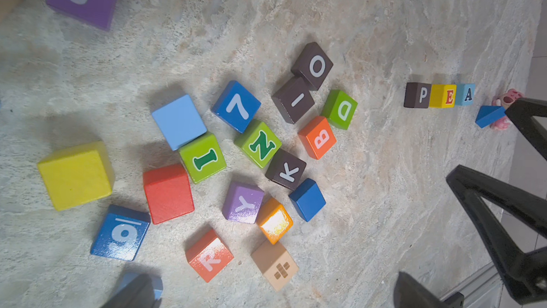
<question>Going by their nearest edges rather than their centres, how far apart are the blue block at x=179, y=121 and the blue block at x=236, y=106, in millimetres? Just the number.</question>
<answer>12</answer>
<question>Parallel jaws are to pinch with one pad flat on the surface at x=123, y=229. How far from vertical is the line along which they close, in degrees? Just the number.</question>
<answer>1</answer>
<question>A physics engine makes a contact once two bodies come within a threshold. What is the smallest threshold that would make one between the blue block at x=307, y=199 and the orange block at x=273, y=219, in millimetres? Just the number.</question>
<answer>11</answer>
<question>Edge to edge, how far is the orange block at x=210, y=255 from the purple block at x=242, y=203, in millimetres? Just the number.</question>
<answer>14</answer>
